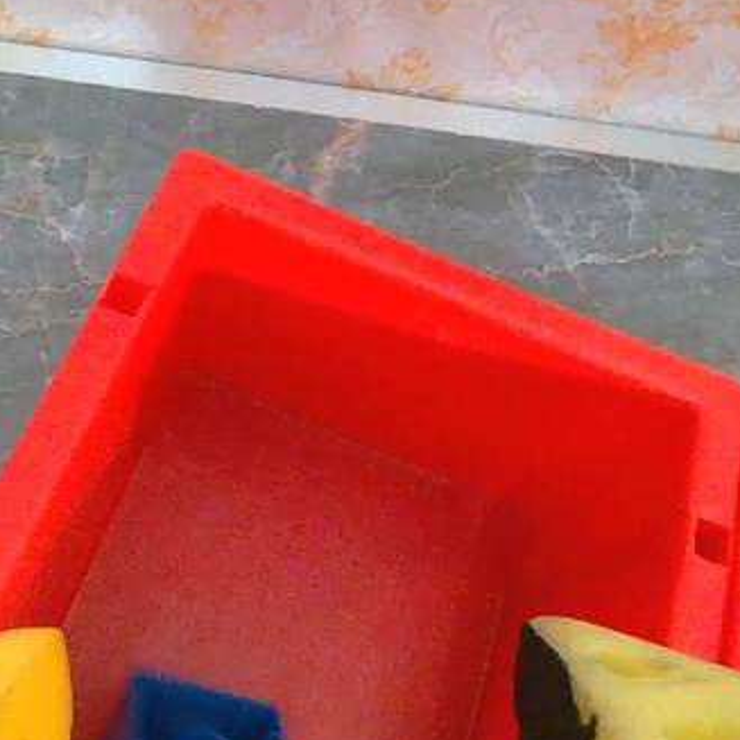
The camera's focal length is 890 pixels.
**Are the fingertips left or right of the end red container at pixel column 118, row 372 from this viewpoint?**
right

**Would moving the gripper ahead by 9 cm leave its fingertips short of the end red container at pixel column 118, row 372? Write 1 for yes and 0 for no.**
0

